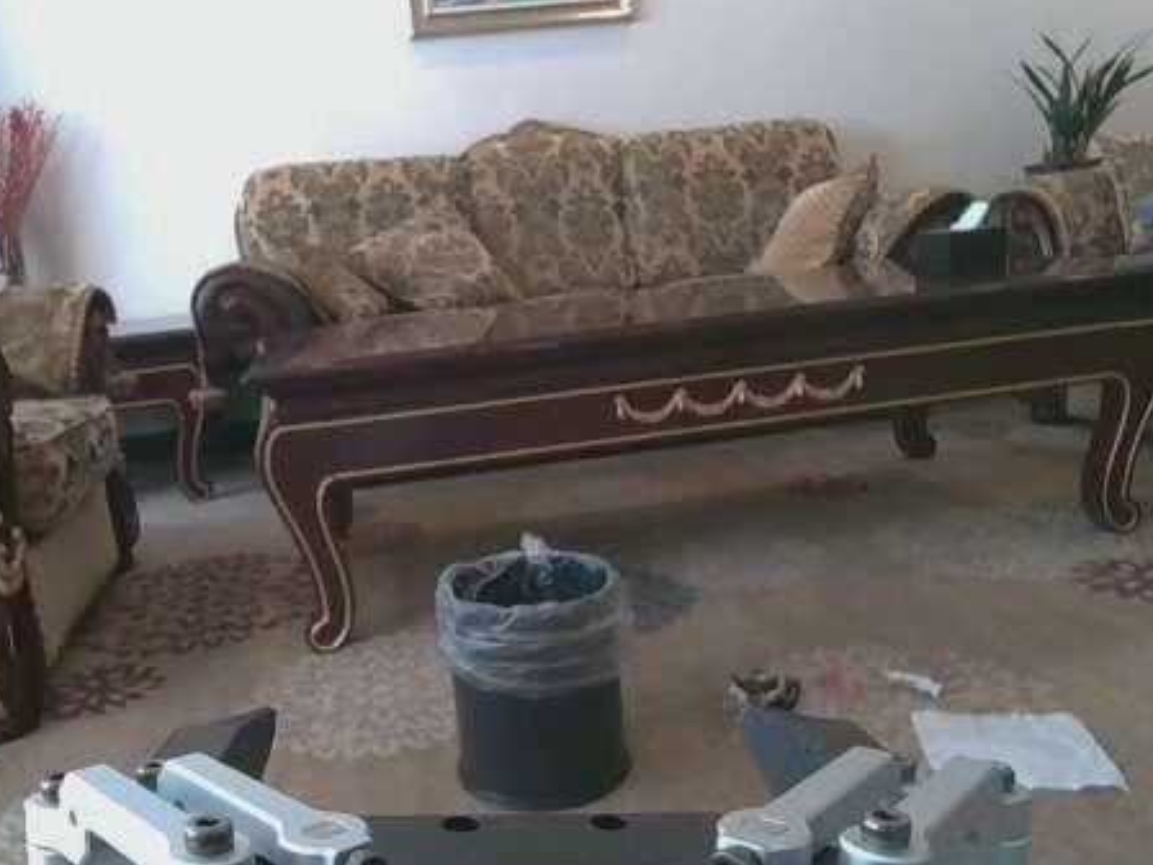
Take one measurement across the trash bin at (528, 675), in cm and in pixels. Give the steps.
Actual span ≈ 20.2 cm
Edges: (453, 684), (619, 665)
Apparent span = sqrt((619 - 453)^2 + (684 - 665)^2) = 167 px
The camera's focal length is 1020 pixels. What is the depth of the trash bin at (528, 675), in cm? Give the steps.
Distance = focal length * actual span / apparent span = 1020 * 20.2 / 167 = 123.4 cm
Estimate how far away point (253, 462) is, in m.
3.30
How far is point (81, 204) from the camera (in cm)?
351.8
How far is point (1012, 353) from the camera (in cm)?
182.7
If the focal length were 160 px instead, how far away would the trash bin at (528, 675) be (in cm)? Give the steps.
Distance = focal length * actual span / apparent span = 160 * 20.2 / 167 = 19.4 cm
